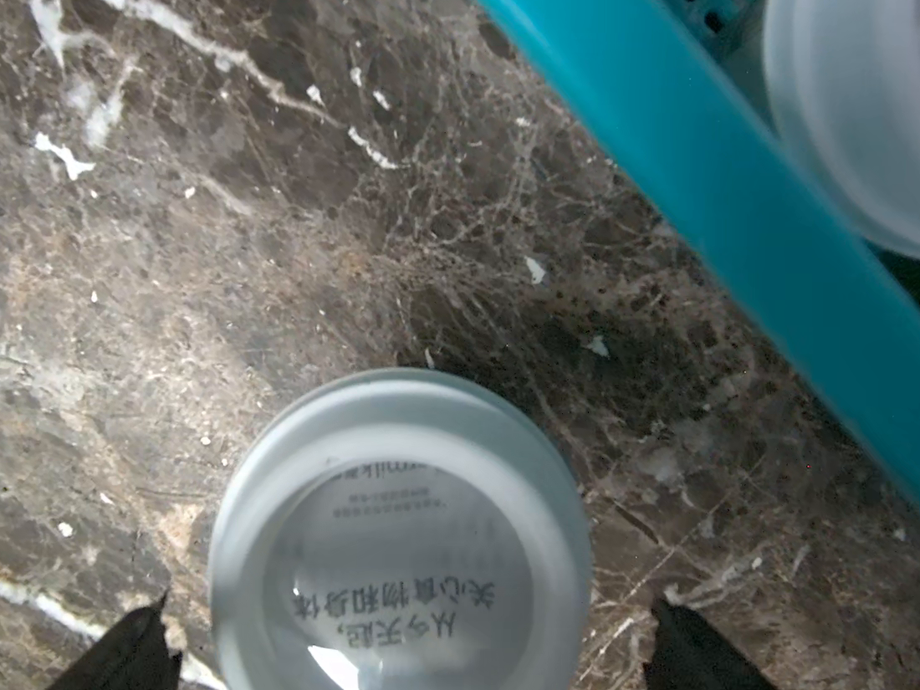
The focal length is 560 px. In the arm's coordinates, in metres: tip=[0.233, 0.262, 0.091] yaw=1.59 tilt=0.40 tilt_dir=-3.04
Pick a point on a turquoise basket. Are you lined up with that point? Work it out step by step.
Turquoise basket: pixel (603, 33)
Spot straight below the gripper: (407, 605)
Gap right in the image ≈ 0.022 m
Gap up in the image ≈ 0.081 m
Image right, in the arm's axes = (cos(yaw), sin(yaw)) = (cos(1.59), sin(1.59)) = (-0.019, 1.000)
Image up, in the arm's axes = (-sin(yaw), cos(yaw)) = (-1.000, -0.019)
Move = gap right × image right + gap up × image up = 0.022 × (-0.019, 1.000) + 0.081 × (-1.000, -0.019) = (-0.081, 0.020) m
Goal = tip + move = (0.233, 0.262) + (-0.081, 0.020) = (0.152, 0.282) m
Length of the move = √((-0.081)² + 0.020²) = 0.083 m
Lined up (within 0.02 m)? 0.083 ≥ 0.02, so no
